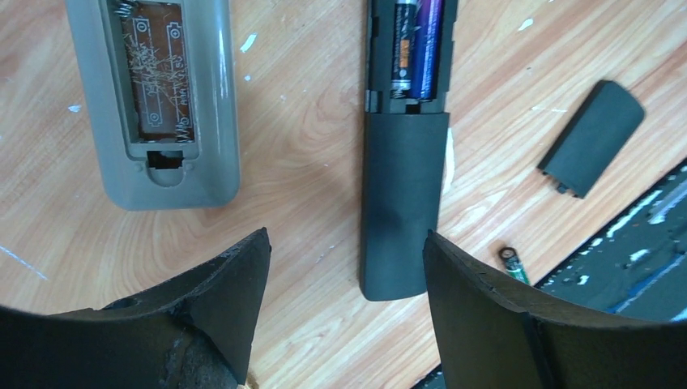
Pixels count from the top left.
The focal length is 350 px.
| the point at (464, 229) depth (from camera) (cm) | 19.4 |
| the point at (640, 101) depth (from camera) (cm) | 19.1 |
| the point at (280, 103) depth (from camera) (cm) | 14.8 |
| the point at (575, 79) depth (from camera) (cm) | 17.6 |
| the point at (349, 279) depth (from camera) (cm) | 18.7 |
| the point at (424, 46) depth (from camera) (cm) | 14.3 |
